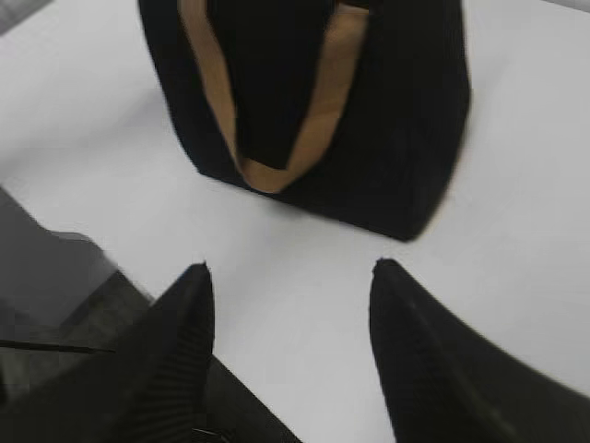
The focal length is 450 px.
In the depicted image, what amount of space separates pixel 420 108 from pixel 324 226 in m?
0.152

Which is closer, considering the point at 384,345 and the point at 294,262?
the point at 384,345

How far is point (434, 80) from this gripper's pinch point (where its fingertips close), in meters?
0.242

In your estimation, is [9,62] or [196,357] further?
[9,62]

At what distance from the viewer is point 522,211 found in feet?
1.306

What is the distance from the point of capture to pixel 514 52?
1.682 feet

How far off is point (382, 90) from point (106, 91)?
44.4 cm

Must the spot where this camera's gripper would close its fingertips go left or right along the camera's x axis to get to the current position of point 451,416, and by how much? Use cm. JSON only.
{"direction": "right", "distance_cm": 2.4}

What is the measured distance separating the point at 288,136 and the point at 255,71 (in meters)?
0.058

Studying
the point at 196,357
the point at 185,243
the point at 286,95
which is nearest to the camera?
the point at 196,357

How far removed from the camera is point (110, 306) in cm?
123.4

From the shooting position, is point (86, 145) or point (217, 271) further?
point (86, 145)

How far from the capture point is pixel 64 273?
1.116 meters

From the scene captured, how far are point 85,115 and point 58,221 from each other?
0.165 meters

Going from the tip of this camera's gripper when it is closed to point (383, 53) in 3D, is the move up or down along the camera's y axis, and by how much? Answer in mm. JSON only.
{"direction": "up", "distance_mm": 122}

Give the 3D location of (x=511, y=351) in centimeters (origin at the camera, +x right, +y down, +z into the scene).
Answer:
(15.7, 10.7, 33.5)

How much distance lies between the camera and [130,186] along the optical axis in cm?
50.6

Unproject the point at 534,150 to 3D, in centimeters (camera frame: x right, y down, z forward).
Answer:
(22.4, -5.1, 43.1)

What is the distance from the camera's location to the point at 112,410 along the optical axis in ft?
0.199

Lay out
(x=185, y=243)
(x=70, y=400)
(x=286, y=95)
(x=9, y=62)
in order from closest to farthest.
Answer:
(x=70, y=400), (x=286, y=95), (x=185, y=243), (x=9, y=62)

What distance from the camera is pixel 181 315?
9.0 cm

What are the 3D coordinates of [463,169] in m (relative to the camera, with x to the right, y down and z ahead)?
(0.159, -0.034, 0.434)

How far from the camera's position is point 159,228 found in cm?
46.5

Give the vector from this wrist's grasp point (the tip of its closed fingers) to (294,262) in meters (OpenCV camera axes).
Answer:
(-0.001, 0.027, 0.292)

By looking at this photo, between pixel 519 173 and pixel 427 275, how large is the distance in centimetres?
13.6

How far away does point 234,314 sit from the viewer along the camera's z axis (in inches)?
15.56

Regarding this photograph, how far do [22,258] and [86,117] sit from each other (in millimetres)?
614
